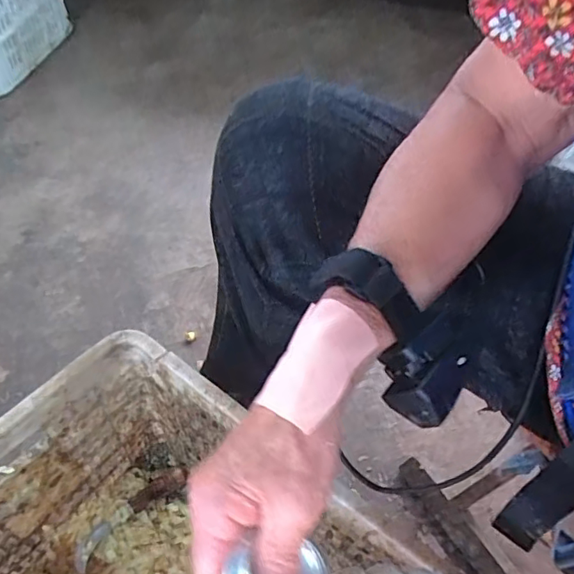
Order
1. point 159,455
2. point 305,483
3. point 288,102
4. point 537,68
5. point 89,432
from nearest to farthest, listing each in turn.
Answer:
point 305,483, point 537,68, point 288,102, point 89,432, point 159,455

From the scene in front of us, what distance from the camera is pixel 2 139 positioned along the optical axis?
117.2 centimetres

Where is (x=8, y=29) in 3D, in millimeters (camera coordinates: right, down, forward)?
(-669, -594, 1262)

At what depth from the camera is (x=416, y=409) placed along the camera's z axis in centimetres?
29.5

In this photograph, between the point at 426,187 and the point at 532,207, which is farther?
the point at 532,207

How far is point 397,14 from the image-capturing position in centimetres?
160.6

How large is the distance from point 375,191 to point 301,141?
0.205 feet

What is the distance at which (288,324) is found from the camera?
485 millimetres

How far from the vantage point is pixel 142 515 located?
0.594 meters

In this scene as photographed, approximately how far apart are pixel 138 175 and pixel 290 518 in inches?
38.86

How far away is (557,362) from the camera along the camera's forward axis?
0.365 meters

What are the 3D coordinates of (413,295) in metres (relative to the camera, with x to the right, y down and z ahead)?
(0.068, 0.009, 0.310)

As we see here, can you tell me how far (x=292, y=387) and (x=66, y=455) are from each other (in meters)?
0.358

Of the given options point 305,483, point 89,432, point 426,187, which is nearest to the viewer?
point 305,483

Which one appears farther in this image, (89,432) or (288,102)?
(89,432)

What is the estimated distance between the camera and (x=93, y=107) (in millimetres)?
1277

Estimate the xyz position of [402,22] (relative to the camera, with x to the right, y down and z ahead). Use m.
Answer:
(0.270, -0.651, 1.561)

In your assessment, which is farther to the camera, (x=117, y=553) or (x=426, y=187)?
(x=117, y=553)

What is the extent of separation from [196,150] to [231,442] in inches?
39.56

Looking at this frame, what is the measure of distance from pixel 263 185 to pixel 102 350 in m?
0.229

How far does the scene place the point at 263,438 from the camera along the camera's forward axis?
0.808ft

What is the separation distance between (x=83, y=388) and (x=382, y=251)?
32.2cm

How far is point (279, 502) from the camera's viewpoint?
23.6 centimetres
